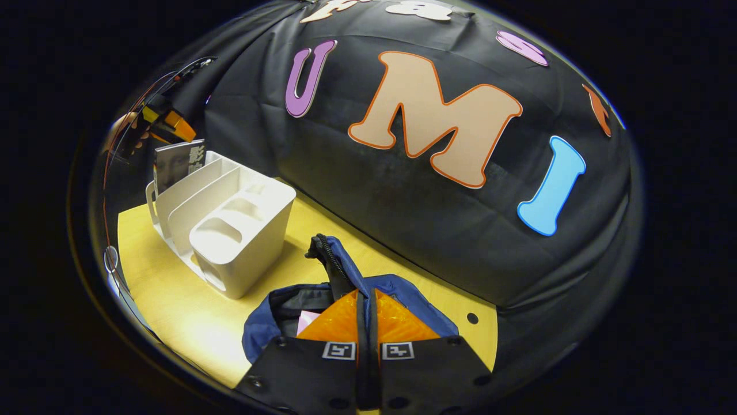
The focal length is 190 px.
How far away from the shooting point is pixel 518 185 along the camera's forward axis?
33.3 cm

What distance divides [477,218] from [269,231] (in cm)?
48.4

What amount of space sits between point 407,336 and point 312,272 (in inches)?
15.92

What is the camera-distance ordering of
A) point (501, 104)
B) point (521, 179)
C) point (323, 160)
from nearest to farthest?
point (501, 104), point (521, 179), point (323, 160)

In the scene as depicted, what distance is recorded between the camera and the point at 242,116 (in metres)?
0.533

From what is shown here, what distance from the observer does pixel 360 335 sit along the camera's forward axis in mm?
76

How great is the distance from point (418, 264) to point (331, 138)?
542 millimetres

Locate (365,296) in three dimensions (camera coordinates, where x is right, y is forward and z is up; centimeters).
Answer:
(-0.3, 12.5, -7.2)

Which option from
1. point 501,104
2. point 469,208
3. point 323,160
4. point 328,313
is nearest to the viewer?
point 328,313

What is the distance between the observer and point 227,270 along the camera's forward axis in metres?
0.200

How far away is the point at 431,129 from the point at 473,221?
0.284 meters

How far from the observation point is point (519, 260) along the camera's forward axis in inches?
15.77

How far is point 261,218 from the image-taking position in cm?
31.0

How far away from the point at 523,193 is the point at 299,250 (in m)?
0.610

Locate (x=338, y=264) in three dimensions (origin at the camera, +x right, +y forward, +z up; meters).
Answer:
(-0.028, 0.161, -0.055)

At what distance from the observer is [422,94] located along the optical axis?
32.3cm

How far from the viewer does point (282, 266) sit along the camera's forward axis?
0.402 m

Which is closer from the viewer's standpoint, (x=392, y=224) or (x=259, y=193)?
(x=259, y=193)

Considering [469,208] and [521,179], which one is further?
[469,208]

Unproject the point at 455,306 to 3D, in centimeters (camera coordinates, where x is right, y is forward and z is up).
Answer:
(28.1, 48.1, -35.3)

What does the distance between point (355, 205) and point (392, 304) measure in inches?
19.54

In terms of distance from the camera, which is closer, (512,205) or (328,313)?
(328,313)

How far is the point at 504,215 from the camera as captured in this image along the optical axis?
384 mm
